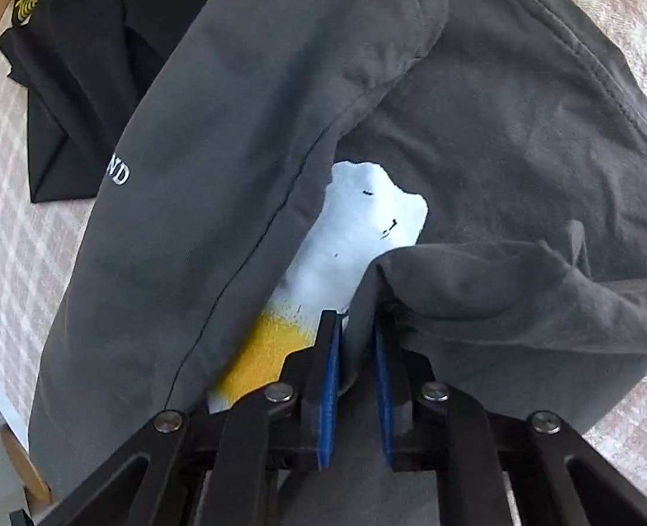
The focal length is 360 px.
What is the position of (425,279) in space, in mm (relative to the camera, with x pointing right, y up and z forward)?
(28, -5, 97)

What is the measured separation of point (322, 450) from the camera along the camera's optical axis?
7.2 centimetres

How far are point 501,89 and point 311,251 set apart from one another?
0.285 ft

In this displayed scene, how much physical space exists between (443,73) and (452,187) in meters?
0.041

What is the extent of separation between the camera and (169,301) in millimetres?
116

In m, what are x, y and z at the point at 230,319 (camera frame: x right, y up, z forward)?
(-0.032, -0.020, 0.121)

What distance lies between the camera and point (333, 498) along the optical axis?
11.6 cm

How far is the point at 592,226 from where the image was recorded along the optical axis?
102 mm

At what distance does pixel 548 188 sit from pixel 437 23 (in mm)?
70

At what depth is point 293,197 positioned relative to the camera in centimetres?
11.2

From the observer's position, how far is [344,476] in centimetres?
11.6

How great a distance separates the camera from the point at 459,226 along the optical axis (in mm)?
111

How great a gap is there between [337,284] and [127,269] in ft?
0.231

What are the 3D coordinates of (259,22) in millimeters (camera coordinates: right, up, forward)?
(-22, 75, 95)

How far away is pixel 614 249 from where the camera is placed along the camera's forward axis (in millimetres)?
101

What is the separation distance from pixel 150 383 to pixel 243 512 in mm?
90

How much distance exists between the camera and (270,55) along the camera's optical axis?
3.92 inches
